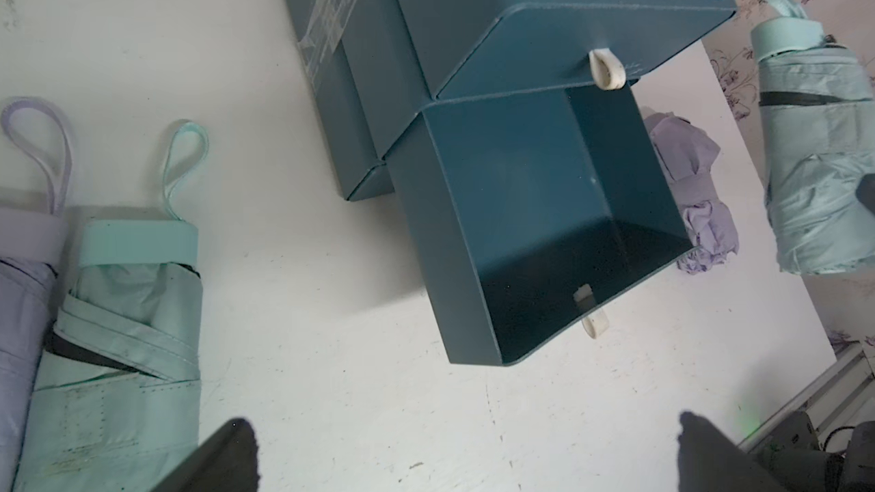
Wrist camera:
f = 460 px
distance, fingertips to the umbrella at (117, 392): 221 millimeters.
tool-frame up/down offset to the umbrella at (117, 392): Down: 99 millimeters.
